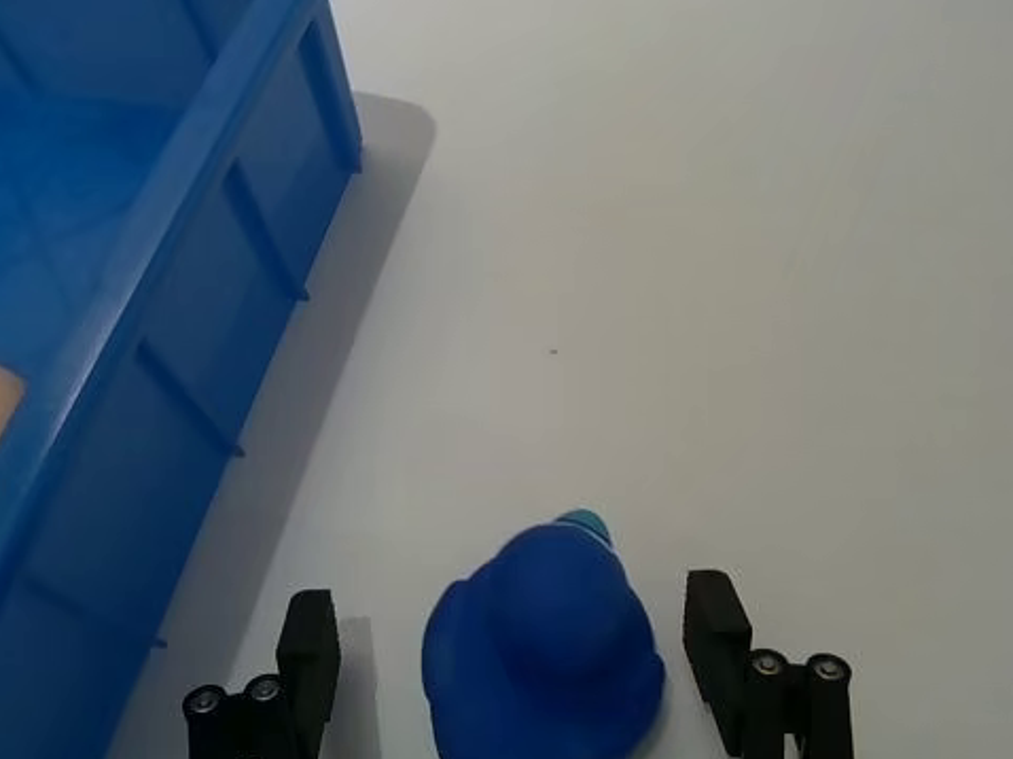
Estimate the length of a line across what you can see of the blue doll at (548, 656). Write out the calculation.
Physical span ≈ 4.4 cm
Edge pixels: (426, 697), (649, 623)
Apparent span = sqrt((649 - 426)^2 + (697 - 623)^2) = 235 px
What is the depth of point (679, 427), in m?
0.21
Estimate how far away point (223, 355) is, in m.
0.19
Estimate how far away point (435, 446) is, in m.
0.21
